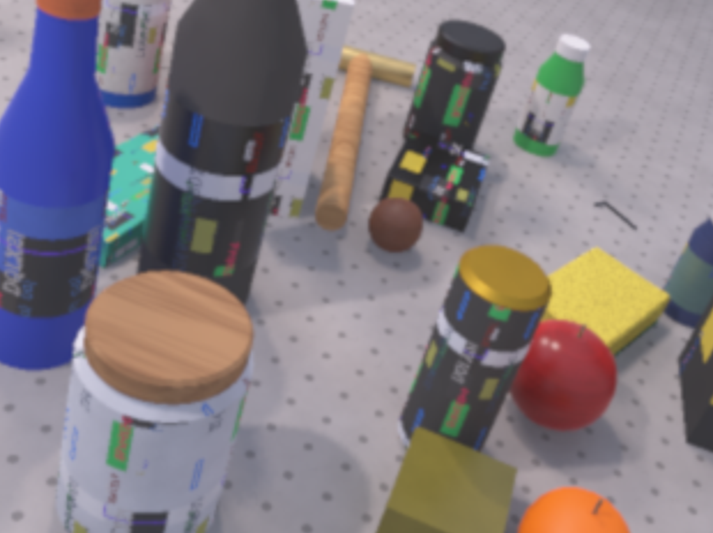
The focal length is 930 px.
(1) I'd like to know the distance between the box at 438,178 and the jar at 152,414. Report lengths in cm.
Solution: 41.7
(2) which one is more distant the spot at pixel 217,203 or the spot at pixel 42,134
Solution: spot at pixel 217,203
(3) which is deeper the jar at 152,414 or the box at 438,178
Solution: box
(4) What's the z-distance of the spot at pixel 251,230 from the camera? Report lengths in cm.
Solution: 58.0
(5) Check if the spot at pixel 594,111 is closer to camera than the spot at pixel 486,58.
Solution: no
